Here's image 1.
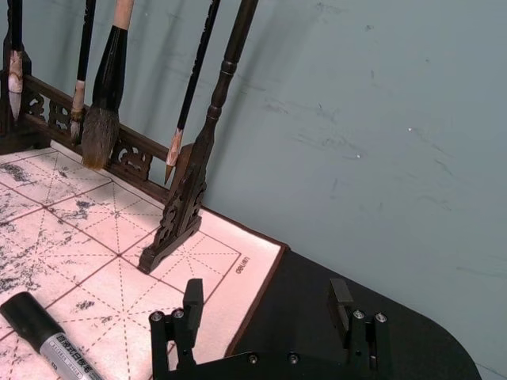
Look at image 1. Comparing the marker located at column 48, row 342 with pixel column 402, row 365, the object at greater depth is pixel column 402, row 365.
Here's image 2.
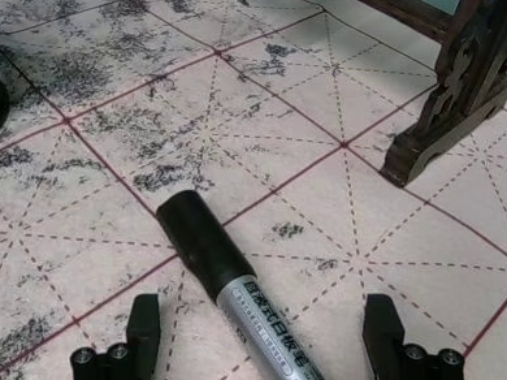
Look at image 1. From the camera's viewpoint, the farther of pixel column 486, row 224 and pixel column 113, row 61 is pixel column 486, row 224.
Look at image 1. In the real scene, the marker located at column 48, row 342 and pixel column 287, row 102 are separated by 0.324 metres, point to point.
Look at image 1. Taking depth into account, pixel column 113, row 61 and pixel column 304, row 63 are 0.204 metres apart.
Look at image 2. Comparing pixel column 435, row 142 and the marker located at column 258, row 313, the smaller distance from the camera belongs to the marker located at column 258, row 313.
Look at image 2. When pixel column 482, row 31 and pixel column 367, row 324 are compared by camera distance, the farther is pixel column 482, row 31.
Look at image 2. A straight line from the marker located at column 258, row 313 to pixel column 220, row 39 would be 0.199 metres long.
